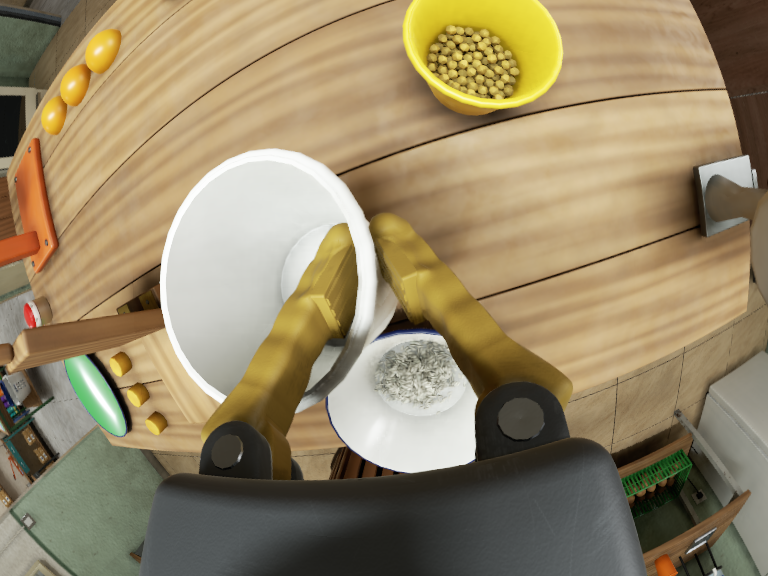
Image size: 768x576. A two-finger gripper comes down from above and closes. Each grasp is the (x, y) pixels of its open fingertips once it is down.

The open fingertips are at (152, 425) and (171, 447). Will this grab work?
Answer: No

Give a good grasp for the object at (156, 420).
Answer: [[149, 408], [169, 431]]

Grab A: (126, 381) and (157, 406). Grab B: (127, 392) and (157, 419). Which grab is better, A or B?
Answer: A

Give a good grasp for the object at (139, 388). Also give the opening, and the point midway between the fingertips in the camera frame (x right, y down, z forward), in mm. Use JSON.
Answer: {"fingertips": [[132, 379], [151, 404]], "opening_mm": 54, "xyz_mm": [-410, 177, 412]}

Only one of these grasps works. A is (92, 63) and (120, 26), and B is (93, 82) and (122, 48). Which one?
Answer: A

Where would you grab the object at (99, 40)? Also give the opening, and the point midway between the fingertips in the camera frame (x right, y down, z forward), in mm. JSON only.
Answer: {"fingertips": [[92, 76], [121, 27]], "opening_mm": 88, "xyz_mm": [-400, -339, 241]}

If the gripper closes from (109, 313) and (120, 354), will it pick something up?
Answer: No

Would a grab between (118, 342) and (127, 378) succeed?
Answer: Yes

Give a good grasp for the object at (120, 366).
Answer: [[116, 347], [133, 375]]

